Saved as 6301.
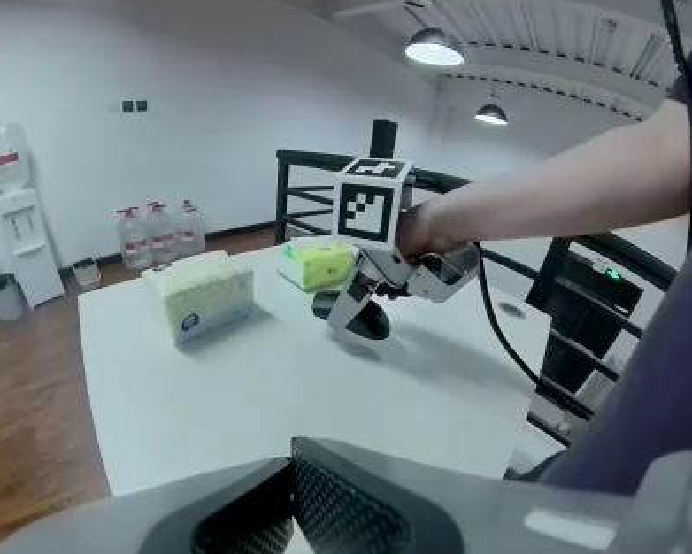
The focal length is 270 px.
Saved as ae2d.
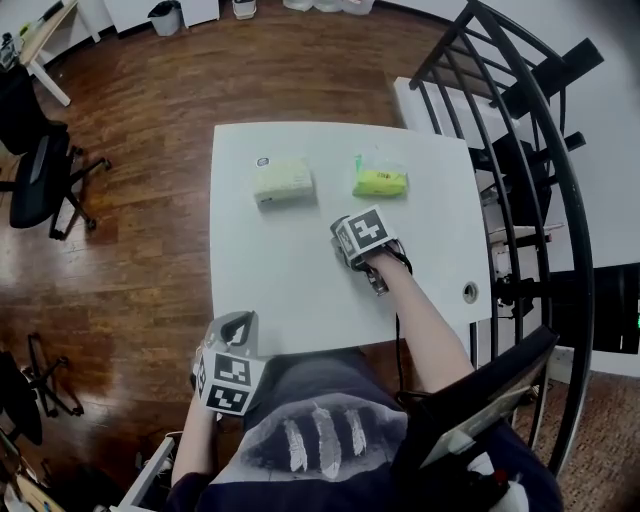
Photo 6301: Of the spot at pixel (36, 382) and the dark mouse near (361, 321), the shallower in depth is the dark mouse near (361, 321).
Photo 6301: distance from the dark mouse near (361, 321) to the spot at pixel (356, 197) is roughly 16 centimeters
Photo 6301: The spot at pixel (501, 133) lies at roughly 379 centimeters from the camera.
